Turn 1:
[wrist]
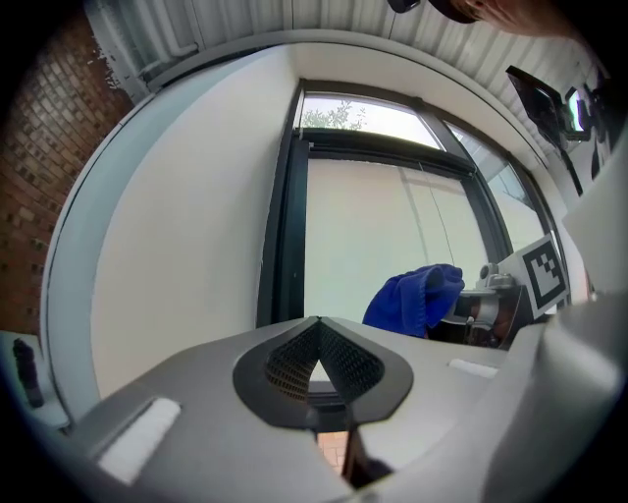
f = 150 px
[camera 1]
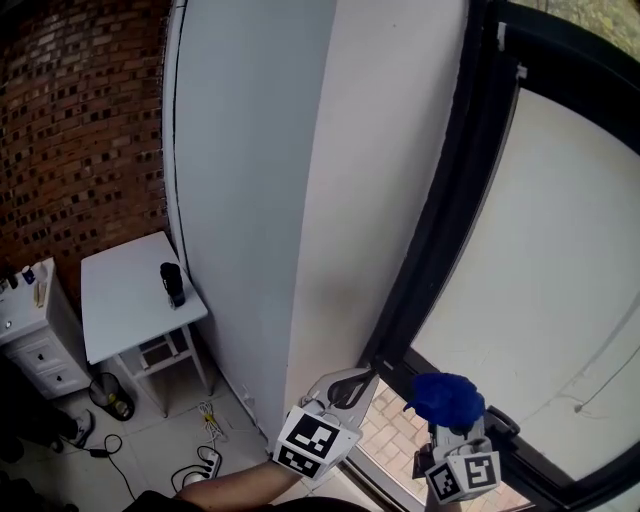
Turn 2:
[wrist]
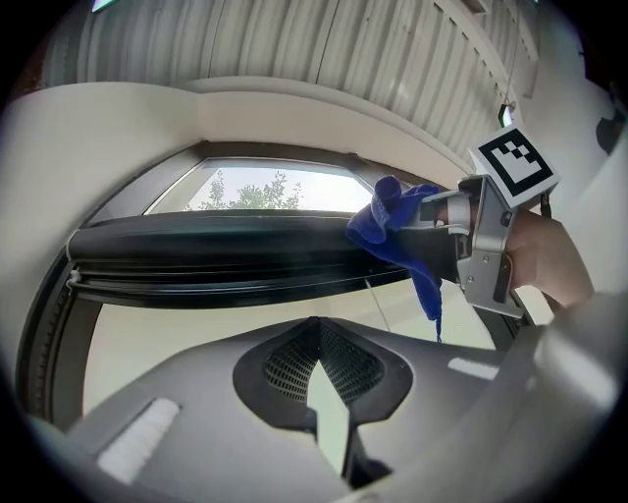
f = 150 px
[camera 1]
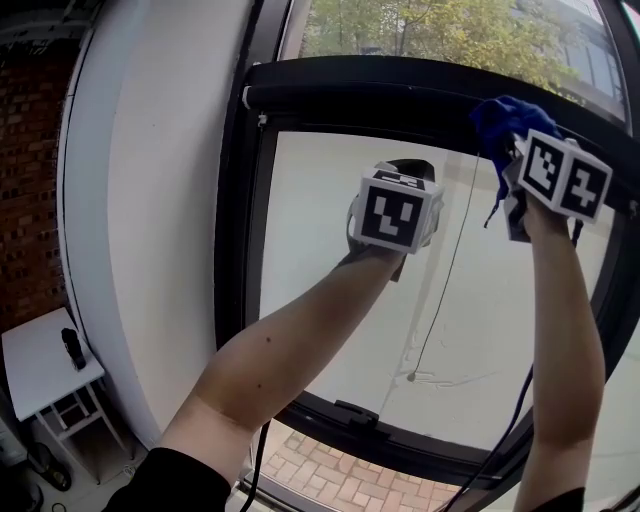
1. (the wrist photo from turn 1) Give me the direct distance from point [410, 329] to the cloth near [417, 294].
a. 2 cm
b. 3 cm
b. 3 cm
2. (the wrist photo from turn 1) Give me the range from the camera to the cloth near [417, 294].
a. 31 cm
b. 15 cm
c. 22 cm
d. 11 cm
d. 11 cm
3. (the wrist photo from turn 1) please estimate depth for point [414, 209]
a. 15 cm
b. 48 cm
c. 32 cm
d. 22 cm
b. 48 cm
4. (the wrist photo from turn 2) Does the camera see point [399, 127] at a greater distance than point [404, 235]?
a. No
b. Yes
b. Yes
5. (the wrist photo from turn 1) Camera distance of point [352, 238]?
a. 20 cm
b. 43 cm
b. 43 cm
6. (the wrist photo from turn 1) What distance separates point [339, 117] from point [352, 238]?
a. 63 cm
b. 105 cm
b. 105 cm
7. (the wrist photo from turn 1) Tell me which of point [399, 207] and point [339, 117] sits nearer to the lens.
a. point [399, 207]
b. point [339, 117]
a. point [399, 207]
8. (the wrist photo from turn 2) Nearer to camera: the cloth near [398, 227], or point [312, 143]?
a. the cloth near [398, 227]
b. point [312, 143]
a. the cloth near [398, 227]
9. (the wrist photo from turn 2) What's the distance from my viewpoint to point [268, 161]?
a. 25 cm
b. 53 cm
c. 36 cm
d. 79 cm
d. 79 cm
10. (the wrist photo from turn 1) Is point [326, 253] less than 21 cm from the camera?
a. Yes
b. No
b. No
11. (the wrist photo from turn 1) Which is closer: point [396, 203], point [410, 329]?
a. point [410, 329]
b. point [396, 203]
a. point [410, 329]
